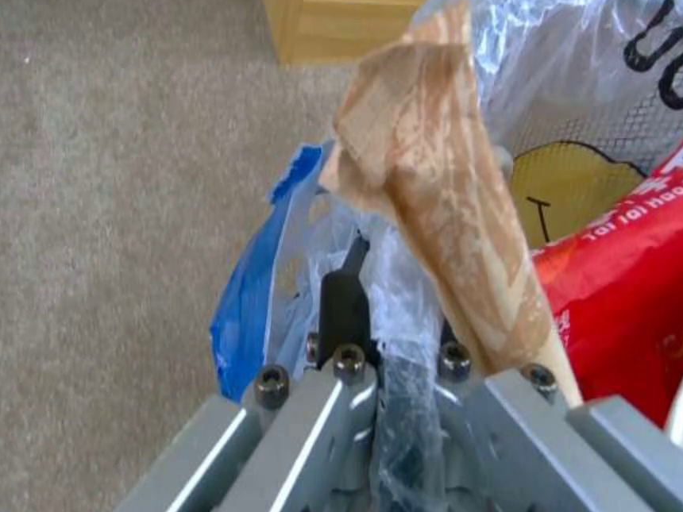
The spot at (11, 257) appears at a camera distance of 0.397m.
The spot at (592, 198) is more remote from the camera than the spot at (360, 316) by 0.096m.
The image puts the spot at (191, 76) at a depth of 0.538m.
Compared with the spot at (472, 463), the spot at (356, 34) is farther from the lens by 0.508m.
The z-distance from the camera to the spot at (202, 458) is 0.074m.
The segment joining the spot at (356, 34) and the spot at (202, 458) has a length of 0.605m.
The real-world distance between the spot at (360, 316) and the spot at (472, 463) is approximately 0.041m.
